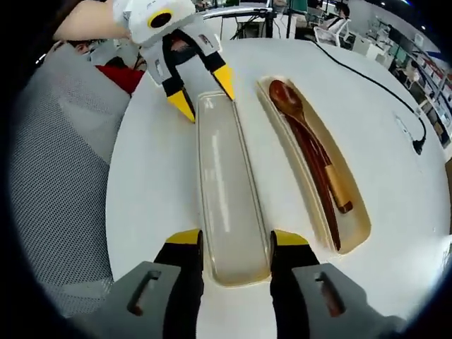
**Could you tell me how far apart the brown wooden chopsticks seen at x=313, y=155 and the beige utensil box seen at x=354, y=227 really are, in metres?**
0.086 m

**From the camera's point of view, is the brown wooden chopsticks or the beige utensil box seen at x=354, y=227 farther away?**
the brown wooden chopsticks

